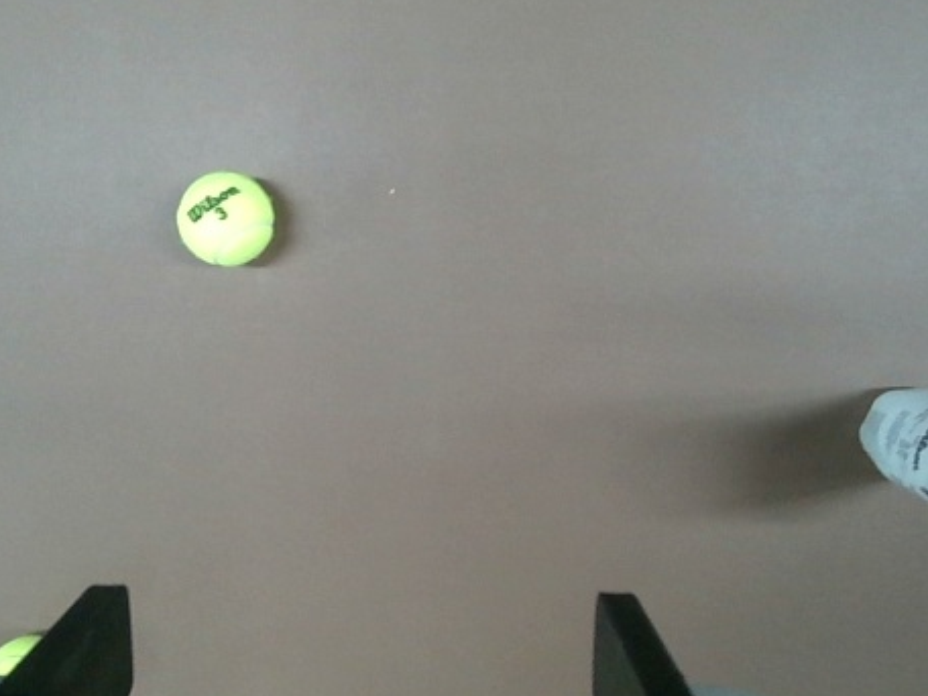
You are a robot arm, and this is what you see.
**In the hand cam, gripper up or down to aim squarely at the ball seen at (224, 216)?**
It's up.

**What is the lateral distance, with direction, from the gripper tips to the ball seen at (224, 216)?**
That's 12 cm to the left.

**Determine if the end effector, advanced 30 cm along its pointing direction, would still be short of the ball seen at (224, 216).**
Yes

